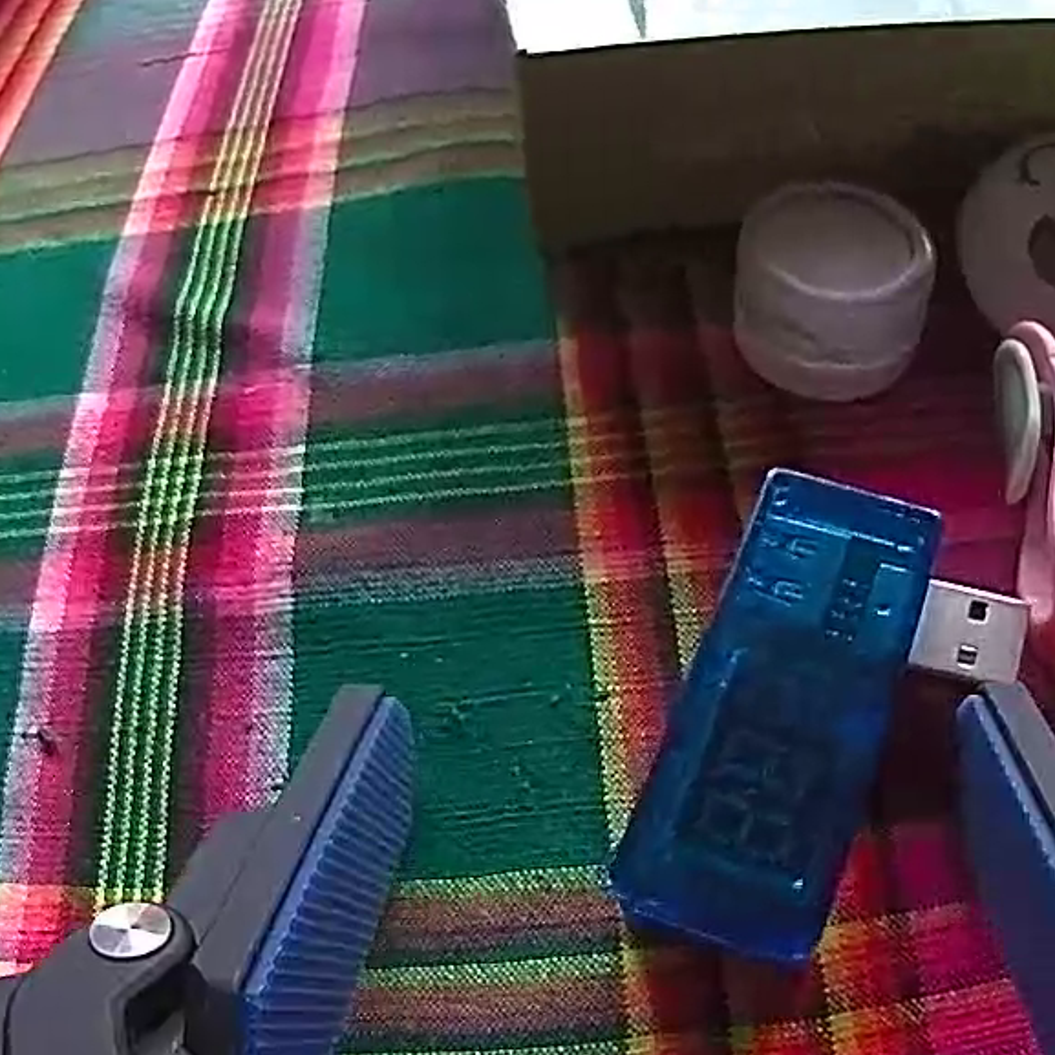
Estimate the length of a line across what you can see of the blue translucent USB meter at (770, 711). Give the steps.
True size ≈ 2.1 cm
Edge pixels: (686, 681), (879, 750)
Size in the image = sqrt((879 - 686)^2 + (750 - 681)^2) = 205 px
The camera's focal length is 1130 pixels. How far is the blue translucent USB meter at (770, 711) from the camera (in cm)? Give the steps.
Depth = focal length * true size / size in the image = 1130 * 2.1 / 205 = 11.6 cm
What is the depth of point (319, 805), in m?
0.092
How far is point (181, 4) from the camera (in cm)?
22.8
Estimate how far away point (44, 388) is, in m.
0.158
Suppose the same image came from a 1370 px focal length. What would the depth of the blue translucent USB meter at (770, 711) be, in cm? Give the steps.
Depth = focal length * true size / size in the image = 1370 * 2.1 / 205 = 14.0 cm
